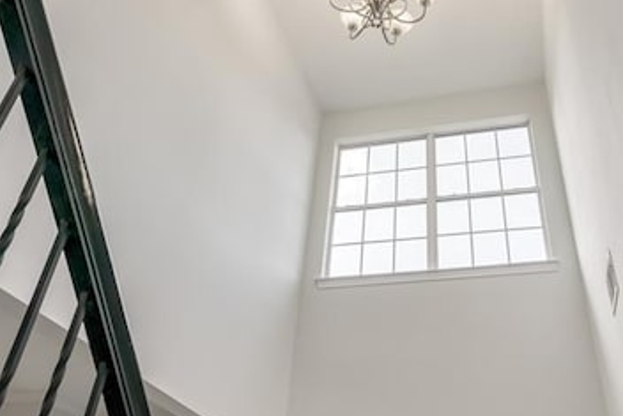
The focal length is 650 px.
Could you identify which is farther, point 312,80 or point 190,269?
point 312,80

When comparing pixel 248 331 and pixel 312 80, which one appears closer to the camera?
pixel 248 331

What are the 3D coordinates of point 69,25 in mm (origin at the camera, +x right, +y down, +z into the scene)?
(-1041, -792, 2840)

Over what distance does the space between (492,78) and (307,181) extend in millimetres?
1972

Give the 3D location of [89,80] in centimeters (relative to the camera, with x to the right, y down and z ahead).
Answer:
(-99, -57, 295)

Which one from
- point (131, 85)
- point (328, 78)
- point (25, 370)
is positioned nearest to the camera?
point (131, 85)

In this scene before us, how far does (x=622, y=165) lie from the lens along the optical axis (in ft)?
8.58

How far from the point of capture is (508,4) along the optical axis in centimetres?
515

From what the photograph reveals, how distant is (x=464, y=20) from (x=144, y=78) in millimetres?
3023

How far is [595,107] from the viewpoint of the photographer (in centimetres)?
311

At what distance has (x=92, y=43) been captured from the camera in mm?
3009

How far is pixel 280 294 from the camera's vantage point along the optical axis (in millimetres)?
5019

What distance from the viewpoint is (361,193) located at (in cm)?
604

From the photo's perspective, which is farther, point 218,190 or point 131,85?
point 218,190

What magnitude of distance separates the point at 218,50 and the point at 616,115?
2689mm

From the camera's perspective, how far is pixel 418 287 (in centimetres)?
514

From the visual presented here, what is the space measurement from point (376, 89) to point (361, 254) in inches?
64.3

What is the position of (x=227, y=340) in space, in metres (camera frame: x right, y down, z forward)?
(-0.50, 0.79, 4.06)

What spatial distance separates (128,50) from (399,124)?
342 centimetres

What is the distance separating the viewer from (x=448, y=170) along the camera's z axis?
5.83m

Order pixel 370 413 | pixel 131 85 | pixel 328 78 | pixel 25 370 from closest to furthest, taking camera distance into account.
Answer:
pixel 131 85 < pixel 25 370 < pixel 370 413 < pixel 328 78

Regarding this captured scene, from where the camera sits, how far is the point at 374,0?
415cm

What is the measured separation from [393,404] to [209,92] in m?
2.48
